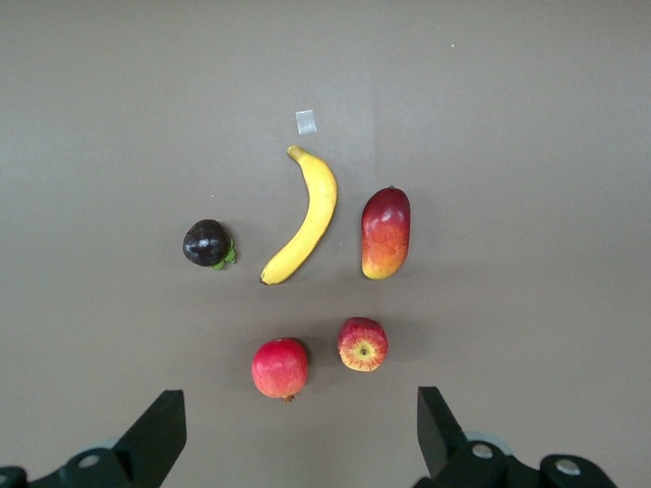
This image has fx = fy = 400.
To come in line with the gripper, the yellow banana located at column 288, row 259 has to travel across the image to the right.
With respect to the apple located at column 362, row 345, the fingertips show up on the left side of the frame.
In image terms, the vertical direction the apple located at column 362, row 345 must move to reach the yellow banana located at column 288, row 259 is up.
